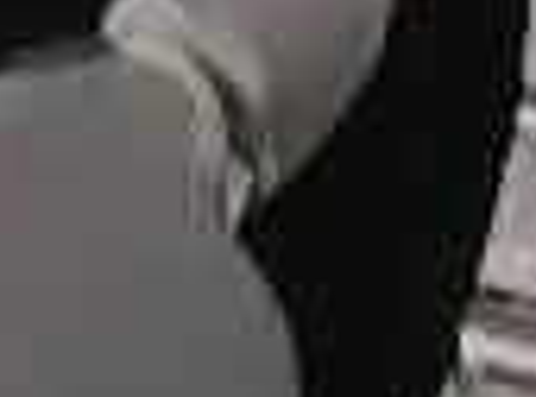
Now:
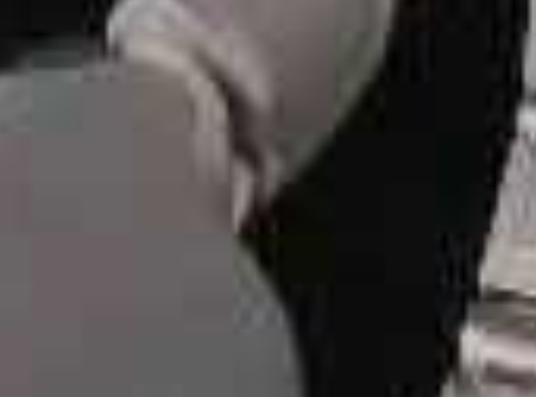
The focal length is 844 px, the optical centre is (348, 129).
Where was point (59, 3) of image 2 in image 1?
[53, 1]
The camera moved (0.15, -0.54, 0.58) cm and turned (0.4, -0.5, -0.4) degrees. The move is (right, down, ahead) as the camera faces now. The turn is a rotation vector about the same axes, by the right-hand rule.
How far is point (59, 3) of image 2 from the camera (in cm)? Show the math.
Same point in image 1: (53, 1)
Lens distortion: too large to triangulate
Estimated depth: about 88.9 cm
